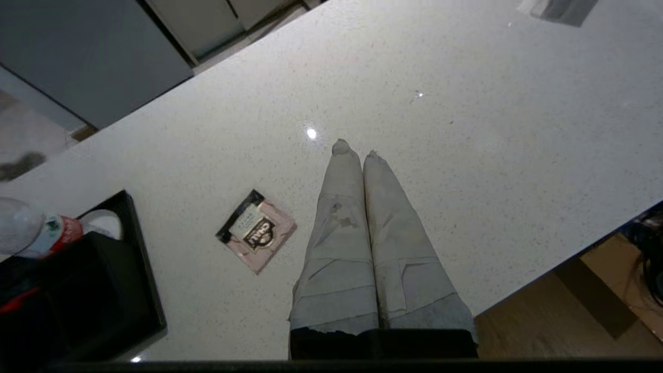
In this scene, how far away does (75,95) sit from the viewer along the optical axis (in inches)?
64.44

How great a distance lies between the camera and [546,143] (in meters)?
0.454

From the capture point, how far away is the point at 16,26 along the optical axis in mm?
1358

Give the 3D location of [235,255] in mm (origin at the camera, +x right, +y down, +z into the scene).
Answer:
(-136, 98, 483)

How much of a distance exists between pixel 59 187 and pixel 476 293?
27.91 inches

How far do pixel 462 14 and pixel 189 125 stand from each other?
0.515 m

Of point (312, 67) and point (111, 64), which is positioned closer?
point (312, 67)

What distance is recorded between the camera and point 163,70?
1755mm

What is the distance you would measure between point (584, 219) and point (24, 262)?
0.815 metres

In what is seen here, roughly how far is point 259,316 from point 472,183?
330 millimetres

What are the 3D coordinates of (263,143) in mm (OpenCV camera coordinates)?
(-111, -70, 556)

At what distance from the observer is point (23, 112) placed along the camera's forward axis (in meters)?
2.155

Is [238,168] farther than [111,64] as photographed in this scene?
No

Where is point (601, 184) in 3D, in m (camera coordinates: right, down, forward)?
(0.337, -0.002, 0.418)

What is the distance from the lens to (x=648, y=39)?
48.7 centimetres

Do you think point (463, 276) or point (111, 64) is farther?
point (111, 64)

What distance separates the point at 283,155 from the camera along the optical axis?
53.7cm

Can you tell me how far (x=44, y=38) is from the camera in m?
1.428

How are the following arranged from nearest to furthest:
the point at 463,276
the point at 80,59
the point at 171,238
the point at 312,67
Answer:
the point at 463,276, the point at 171,238, the point at 312,67, the point at 80,59

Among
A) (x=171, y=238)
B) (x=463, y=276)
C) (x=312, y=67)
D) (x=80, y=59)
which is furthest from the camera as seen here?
(x=80, y=59)

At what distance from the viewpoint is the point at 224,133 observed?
0.583 meters

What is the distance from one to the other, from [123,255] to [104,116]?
165.7 cm

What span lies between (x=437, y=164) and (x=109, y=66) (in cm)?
174.9
